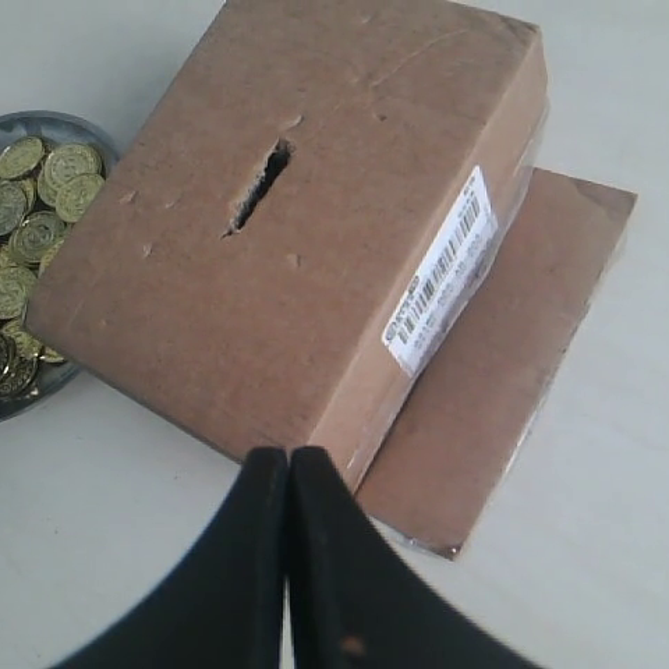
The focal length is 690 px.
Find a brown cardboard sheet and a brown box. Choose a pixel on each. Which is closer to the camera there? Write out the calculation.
Brown cardboard sheet: at (446, 453), depth: about 31.4 cm
Brown box: at (239, 300), depth: about 25.2 cm
Comparison: 25.2 < 31.4
Answer: brown box
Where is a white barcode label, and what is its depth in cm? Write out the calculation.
Position in the image: (456, 251)
Edge pixels: (397, 359), (487, 194)
Span in the image = sqrt((487 - 397)^2 + (359 - 194)^2) = 188 px
True span: about 7.6 cm
Depth = focal length * true span / span in the image = 690 * 7.6 / 188 = 27.9 cm
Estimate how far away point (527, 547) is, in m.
0.30
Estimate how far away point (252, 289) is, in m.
0.25
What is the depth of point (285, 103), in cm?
27.9
